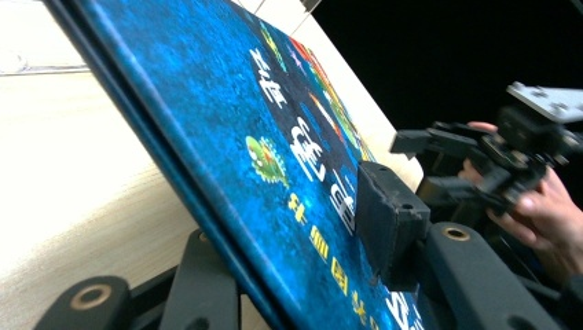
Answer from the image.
What is the depth value of pixel x=52, y=59? Round it. Use a full sentence.
In camera coordinates, pixel x=52, y=59 has a depth of 16cm.
What is the depth value of pixel x=106, y=234? Round it. Use a full sentence.
In camera coordinates, pixel x=106, y=234 has a depth of 13cm.
What is the depth value of pixel x=13, y=209? Round it. Use a full sentence.
In camera coordinates, pixel x=13, y=209 has a depth of 12cm.
What is the depth value of pixel x=51, y=252? Round it. Use a full sentence.
In camera coordinates, pixel x=51, y=252 has a depth of 12cm.
What is the depth value of pixel x=473, y=167? Round it. Use a full sentence.
In camera coordinates, pixel x=473, y=167 has a depth of 30cm.
What is the depth value of pixel x=415, y=88? Round it. Use a full sentence.
In camera coordinates, pixel x=415, y=88 has a depth of 75cm.
If I drew a straight line from pixel x=13, y=209 to pixel x=415, y=88, how long would it be? Round it. Use a full sentence.
As the crow flies, pixel x=13, y=209 to pixel x=415, y=88 is 79cm.
